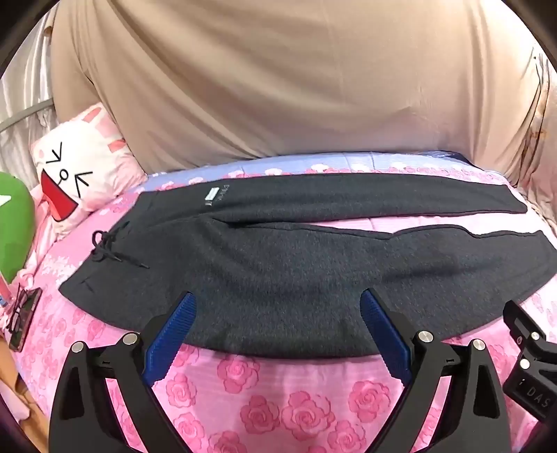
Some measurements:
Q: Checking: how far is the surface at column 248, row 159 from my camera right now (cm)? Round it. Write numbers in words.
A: Fifty-one centimetres
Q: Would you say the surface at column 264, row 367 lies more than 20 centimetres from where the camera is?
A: No
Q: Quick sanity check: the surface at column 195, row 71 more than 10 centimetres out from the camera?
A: Yes
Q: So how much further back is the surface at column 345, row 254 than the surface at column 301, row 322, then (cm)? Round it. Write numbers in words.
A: Five centimetres
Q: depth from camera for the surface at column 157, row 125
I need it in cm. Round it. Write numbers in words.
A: Forty-six centimetres
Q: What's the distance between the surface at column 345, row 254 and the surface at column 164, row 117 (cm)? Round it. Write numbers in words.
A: Fifty-three centimetres
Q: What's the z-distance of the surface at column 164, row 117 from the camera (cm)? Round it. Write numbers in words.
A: Forty-four centimetres
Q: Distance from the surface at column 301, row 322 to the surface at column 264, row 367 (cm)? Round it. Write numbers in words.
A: Five centimetres
